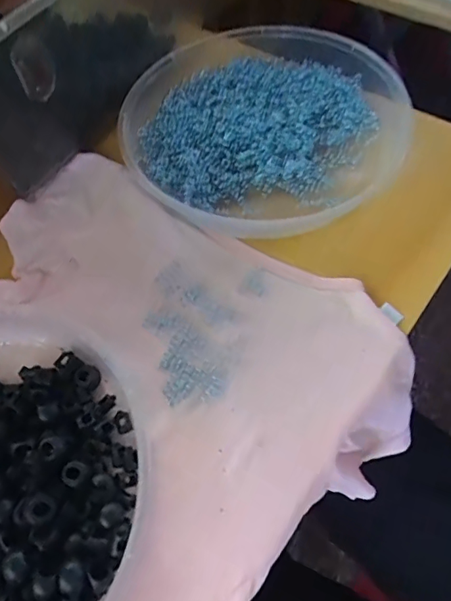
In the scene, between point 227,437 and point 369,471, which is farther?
point 369,471

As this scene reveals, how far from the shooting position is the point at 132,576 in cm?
27.5

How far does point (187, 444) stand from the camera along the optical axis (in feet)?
1.006

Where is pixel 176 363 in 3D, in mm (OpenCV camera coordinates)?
(-34, 44, 332)

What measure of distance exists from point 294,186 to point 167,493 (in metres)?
0.249

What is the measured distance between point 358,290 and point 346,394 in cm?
7.4

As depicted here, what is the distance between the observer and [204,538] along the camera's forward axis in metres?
0.283

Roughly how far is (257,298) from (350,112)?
0.642ft

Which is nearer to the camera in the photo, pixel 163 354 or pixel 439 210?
pixel 163 354

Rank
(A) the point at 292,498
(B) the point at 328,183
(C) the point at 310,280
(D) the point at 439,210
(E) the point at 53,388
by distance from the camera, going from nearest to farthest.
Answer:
(A) the point at 292,498
(E) the point at 53,388
(C) the point at 310,280
(B) the point at 328,183
(D) the point at 439,210

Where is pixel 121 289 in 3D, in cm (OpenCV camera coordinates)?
(-7.9, -0.8, 36.4)

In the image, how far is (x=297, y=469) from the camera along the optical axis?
0.300 metres

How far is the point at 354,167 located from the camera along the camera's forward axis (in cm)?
40.1

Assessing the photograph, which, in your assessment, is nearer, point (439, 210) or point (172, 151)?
point (172, 151)

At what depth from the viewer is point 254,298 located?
34.9cm

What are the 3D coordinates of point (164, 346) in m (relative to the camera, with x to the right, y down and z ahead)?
(-0.044, 0.033, 0.340)

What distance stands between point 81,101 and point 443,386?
0.741m

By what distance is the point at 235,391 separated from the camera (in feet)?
1.058

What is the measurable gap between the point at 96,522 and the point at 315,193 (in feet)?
0.928

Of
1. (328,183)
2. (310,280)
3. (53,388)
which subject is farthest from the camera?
(328,183)

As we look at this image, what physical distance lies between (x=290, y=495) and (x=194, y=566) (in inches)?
2.73

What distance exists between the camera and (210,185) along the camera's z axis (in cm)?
38.7

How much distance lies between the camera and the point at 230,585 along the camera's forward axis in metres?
0.271
